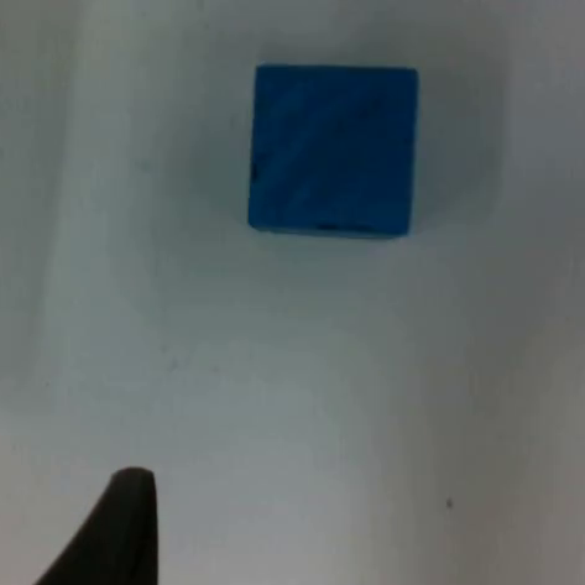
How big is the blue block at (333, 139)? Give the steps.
True span ≈ 5.2 cm
Opposite edges: (329, 233), (337, 65)
Span in the image = √((337 − 329)² + (233 − 65)²) = 168 px
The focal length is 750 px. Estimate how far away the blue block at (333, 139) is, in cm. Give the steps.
Depth = focal length × true span ÷ span in the image = 750 × 5.2 ÷ 168 = 23.2 cm
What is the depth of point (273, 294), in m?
0.29
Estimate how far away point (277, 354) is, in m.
0.29
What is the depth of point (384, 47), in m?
0.28
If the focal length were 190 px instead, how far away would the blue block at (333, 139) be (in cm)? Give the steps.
Depth = focal length × true span ÷ span in the image = 190 × 5.2 ÷ 168 = 5.9 cm
